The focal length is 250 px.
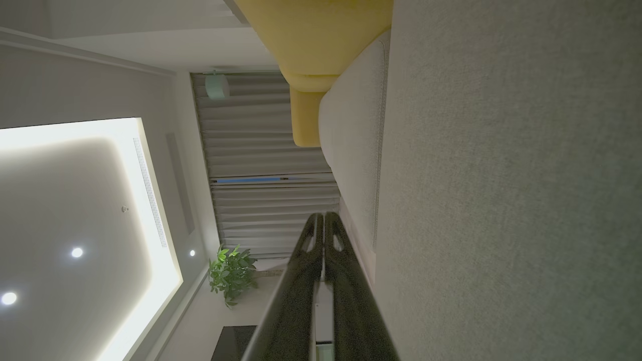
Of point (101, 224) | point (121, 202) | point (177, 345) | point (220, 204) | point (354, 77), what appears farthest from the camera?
point (220, 204)

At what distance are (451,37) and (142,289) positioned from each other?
352.5 cm

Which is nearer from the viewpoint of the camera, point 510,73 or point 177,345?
point 510,73

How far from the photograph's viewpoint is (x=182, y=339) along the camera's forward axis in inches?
112.56

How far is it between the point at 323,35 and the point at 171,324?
11.856ft

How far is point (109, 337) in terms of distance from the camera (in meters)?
2.238

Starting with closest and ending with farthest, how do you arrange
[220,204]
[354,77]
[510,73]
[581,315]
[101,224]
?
[581,315] < [510,73] < [354,77] < [101,224] < [220,204]

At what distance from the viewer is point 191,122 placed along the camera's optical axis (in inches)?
135.68

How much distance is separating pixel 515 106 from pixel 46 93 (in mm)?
2686

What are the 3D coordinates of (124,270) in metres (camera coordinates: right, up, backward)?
(-2.039, -0.727, -2.505)

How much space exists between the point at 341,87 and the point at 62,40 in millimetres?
1997

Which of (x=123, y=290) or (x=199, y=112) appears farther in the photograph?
(x=199, y=112)

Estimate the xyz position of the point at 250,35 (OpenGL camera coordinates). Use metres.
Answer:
(-0.495, 1.152, -1.705)

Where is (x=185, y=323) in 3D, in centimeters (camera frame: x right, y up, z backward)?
(-171.2, -155.3, -307.8)

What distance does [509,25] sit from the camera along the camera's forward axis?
0.133m

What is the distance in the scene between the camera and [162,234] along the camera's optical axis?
3.070 metres

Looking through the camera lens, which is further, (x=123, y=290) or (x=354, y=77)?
(x=123, y=290)

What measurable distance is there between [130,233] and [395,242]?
3148 mm

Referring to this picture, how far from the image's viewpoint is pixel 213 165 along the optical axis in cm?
375.7

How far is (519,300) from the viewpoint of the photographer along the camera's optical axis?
13.5 centimetres

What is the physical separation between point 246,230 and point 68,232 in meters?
2.387

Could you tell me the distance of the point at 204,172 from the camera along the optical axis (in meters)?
3.702

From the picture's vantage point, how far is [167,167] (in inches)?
126.73
